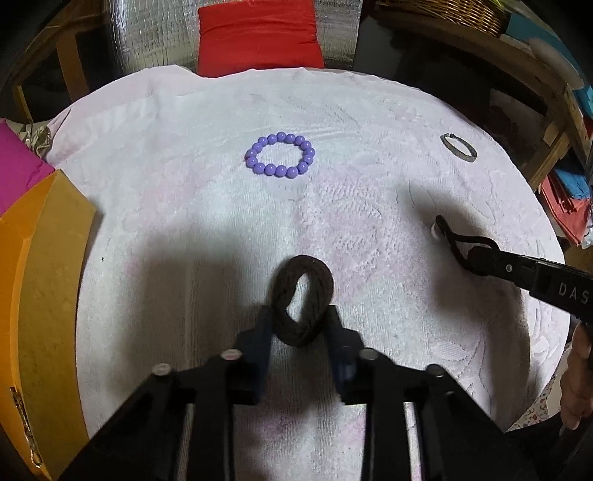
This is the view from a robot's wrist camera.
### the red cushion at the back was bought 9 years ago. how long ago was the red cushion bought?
it was bought 9 years ago.

### need distance the spot at pixel (278,116) to the white towel at (185,207)
Answer in centimeters.
A string stretched from the spot at pixel (278,116) to the white towel at (185,207) would measure 16.7 centimeters.

### Pick the farther one: the spot at pixel (268,115) or the spot at pixel (415,102).
Of the spot at pixel (268,115) and the spot at pixel (415,102), the more distant from the viewpoint is the spot at pixel (415,102).

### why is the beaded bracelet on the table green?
it's not green, it's purple

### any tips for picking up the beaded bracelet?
grip it gently so the string doesn't snap

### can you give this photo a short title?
loops and bands on a cloth-covered table

### In terms of depth, which comes first from the camera: the spot at pixel (206,114) or the white towel at (185,207)?
Of the spot at pixel (206,114) and the white towel at (185,207), the camera is closer to the white towel at (185,207).

